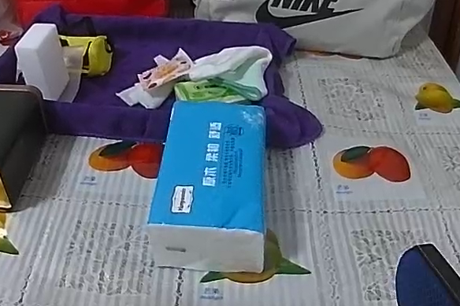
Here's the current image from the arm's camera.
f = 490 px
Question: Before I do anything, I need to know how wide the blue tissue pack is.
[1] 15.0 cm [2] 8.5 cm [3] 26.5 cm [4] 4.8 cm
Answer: [2] 8.5 cm

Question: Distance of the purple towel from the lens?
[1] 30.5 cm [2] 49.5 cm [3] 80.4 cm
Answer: [2] 49.5 cm

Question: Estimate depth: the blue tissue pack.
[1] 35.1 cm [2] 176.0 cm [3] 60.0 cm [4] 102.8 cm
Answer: [1] 35.1 cm

